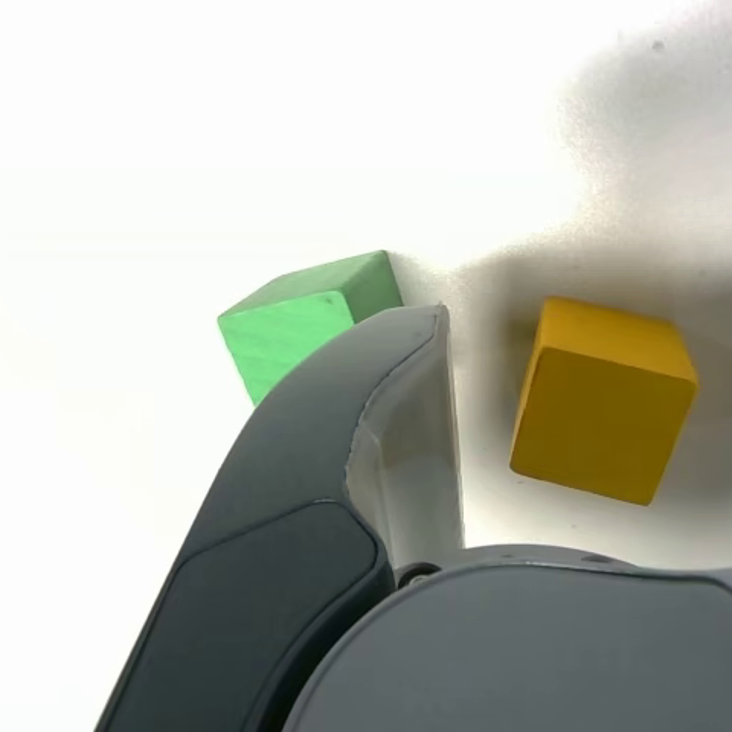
How far back from the lens is the yellow cube at 603,401? A rough figure will do.
15 centimetres
How wide does the hand have to open to take the yellow cube at 603,401? A rough figure will do.
4 centimetres
camera to the green cube at 304,324 distance pls
A rough figure will do.
16 centimetres
